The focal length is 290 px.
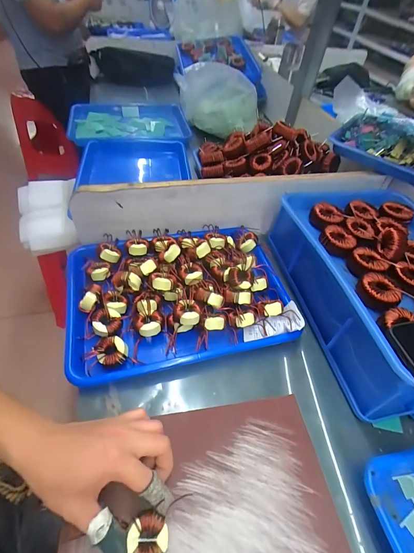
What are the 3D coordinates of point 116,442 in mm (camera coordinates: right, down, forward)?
(-89, 164, 288)

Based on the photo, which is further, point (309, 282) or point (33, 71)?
point (33, 71)

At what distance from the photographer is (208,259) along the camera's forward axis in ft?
1.661

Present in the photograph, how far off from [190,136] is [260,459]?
2.475ft

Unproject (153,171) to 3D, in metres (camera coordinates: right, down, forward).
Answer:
(-0.129, -0.253, 0.702)

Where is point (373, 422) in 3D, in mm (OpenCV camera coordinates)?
(211, 185, 371)

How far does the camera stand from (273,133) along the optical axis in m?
0.596

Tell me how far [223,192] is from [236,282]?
0.172m

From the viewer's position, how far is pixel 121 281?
428mm

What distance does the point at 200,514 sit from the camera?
11.96 inches

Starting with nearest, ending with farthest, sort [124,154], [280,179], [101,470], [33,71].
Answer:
[101,470] < [280,179] < [124,154] < [33,71]

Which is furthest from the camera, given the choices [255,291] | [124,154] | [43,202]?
[43,202]

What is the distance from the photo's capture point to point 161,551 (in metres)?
0.271

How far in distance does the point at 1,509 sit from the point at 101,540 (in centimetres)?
19.6

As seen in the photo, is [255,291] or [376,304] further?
[255,291]

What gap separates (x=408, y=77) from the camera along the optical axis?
0.986 m

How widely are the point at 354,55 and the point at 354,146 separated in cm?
99.5

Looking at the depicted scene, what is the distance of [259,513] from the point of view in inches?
12.05

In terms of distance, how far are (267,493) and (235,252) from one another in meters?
0.334

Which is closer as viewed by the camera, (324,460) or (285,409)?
(324,460)

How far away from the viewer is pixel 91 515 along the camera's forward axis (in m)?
0.264

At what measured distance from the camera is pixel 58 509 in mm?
260

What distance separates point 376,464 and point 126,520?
0.272 m
